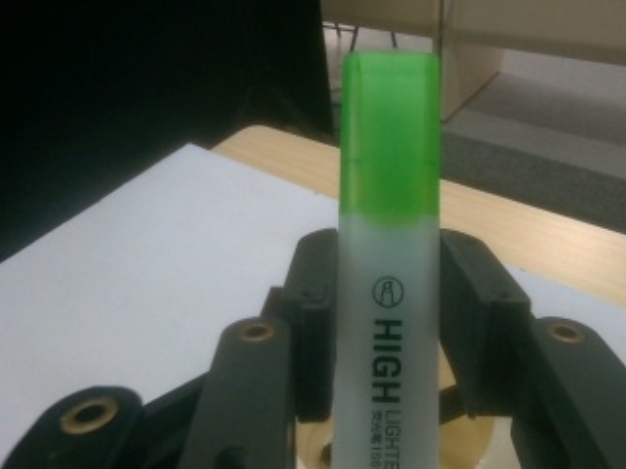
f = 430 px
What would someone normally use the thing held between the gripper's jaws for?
It is normally used to mark or emphasize text with bright, see-through ink.
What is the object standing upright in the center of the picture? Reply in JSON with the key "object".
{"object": "highlighter"}
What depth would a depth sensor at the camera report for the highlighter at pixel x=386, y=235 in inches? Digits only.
3.1
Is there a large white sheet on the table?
Yes, a large white sheet covers much of the table.
